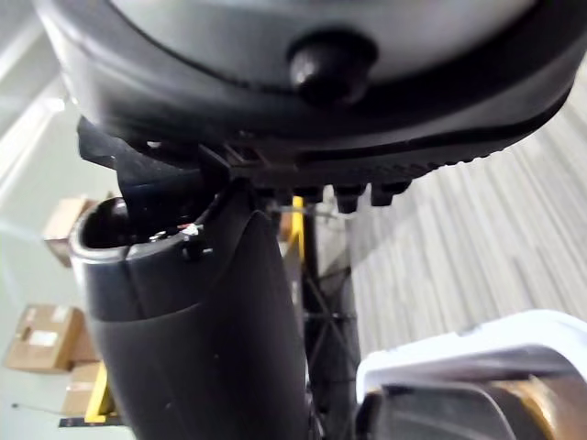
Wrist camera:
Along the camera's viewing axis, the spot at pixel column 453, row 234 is 102.7cm out.
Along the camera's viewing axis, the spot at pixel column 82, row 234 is 6.2cm out.
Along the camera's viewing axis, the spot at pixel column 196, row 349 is 6.0cm out.
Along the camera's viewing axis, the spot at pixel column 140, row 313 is 5.6cm out.
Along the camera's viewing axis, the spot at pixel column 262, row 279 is 7.4cm out.
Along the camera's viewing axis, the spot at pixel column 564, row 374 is 21.9cm out.
